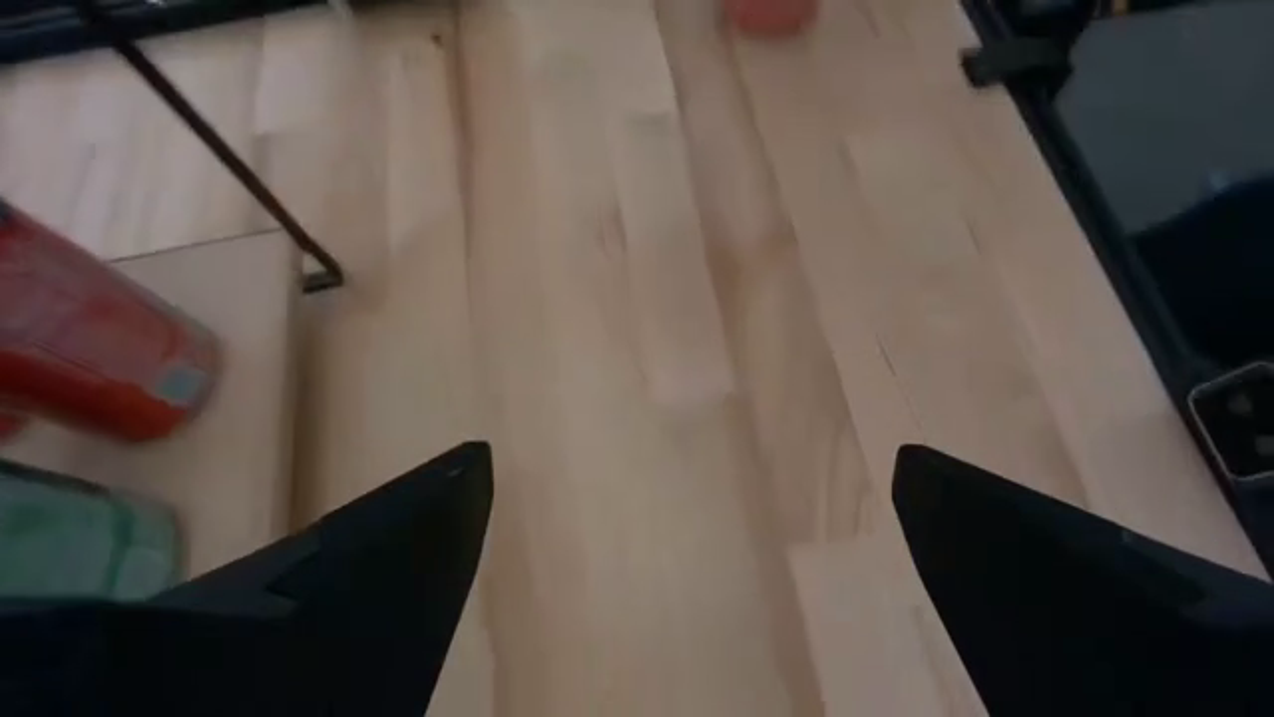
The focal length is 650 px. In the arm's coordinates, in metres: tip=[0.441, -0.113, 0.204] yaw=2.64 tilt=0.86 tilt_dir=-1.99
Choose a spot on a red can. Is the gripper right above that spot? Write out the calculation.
Red can: pixel (108, 357)
Going straight down, the gripper lands at: (706, 627)
Offset right in the image ≈ -0.227 m
Offset up in the image ≈ 0.084 m
Image right, in the arm's axes = (cos(yaw), sin(yaw)) = (cos(2.64), sin(2.64)) = (-0.877, 0.481)
Image up, in the arm's axes = (-sin(yaw), cos(yaw)) = (-0.481, -0.877)
Move = offset right × image right + offset up × image up = -0.227 × (-0.877, 0.481) + 0.084 × (-0.481, -0.877) = (0.159, -0.183) m
Goal = tip + move = (0.441, -0.113) + (0.159, -0.183) = (0.600, -0.296) m
Distance to move = √(0.159² + (-0.183)²) = 0.242 m
Lined up (within 0.02 m)? 0.242 ≥ 0.02, so no
